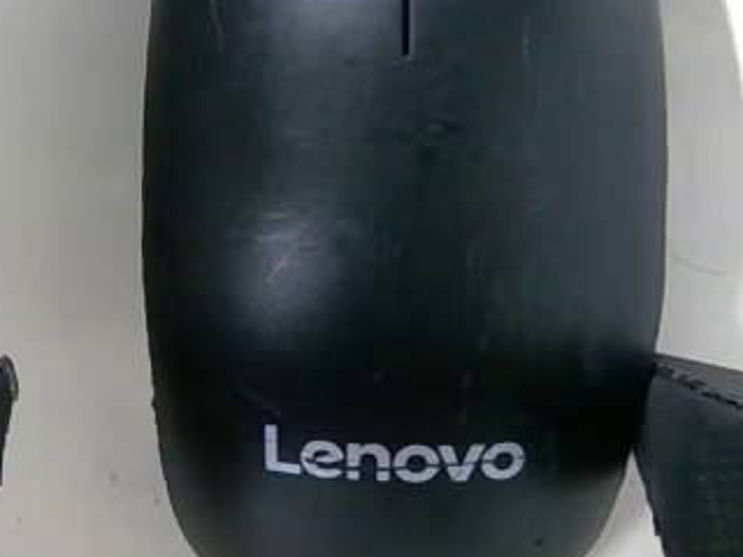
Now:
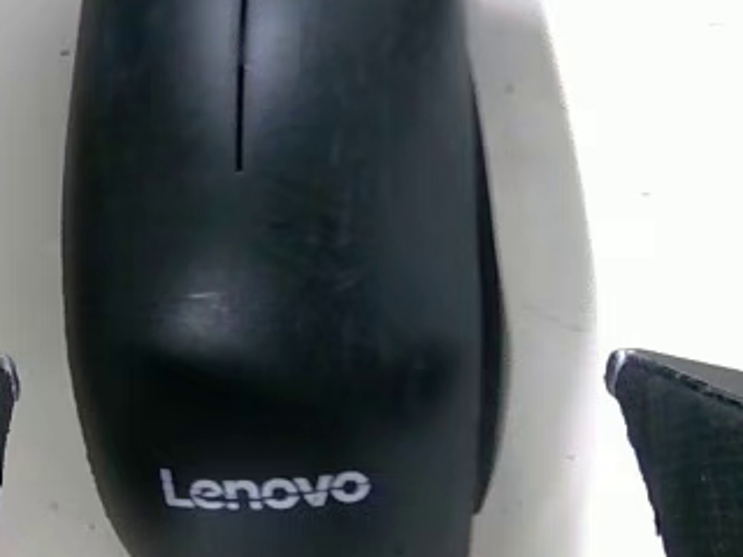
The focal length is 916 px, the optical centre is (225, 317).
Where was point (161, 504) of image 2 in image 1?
[256, 471]
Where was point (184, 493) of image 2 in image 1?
[291, 456]
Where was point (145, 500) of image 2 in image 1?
[237, 472]
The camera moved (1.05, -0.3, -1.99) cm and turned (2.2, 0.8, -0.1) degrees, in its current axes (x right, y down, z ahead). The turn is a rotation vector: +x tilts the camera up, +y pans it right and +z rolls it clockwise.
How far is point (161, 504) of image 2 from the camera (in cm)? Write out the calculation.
In image 1: (256, 471)
Lens distortion: small
Without the rotation = (256, 471) rotated by (-2.2, -0.8, 0.1) degrees = (243, 507)
Disparity in x = 243 - 161 = 82 px
Pixels from centre = 243 - 225 = 18 px
Depth = (focal length * move right - pixels from centre * move ahead) / disparity = (916 * 1.05 - 18 * (-1.99)) / 82 = (961.8 - (-35.82)) / 82 = 997.62 / 82 = 12.2 cm
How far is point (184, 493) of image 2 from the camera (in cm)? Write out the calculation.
In image 1: (291, 456)
Lens distortion: small
Without the rotation = (291, 456) rotated by (-2.2, -0.8, 0.1) degrees = (278, 492)
Disparity in x = 278 - 184 = 94 px
Pixels from centre = 278 - 225 = 53 px
Depth = (focal length * move right - pixels from centre * move ahead) / disparity = (916 * 1.05 - 53 * (-1.99)) / 94 = (961.8 - (-105.47)) / 94 = 1067.27 / 94 = 11.4 cm
